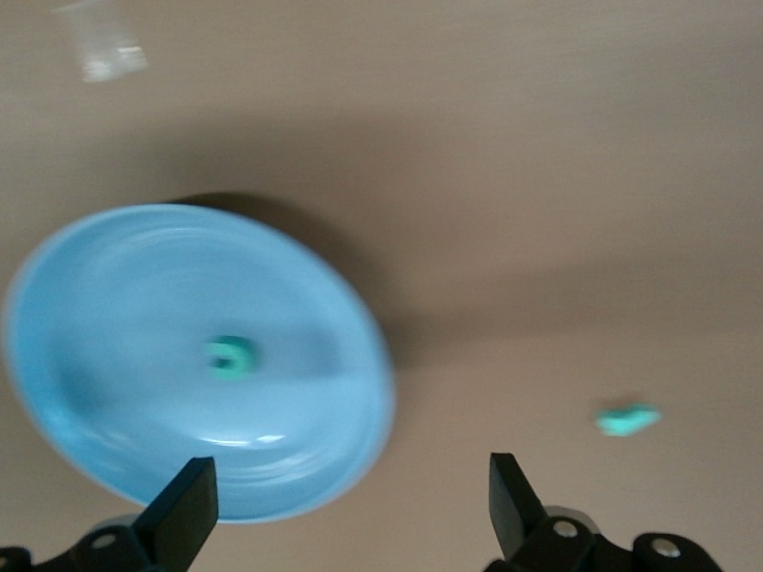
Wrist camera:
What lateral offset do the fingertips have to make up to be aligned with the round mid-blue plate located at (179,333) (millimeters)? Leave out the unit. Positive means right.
-103
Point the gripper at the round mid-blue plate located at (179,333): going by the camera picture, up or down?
up
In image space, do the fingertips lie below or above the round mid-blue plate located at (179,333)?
below
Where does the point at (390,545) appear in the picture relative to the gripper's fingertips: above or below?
below
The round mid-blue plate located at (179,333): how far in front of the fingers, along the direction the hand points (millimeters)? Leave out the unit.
92
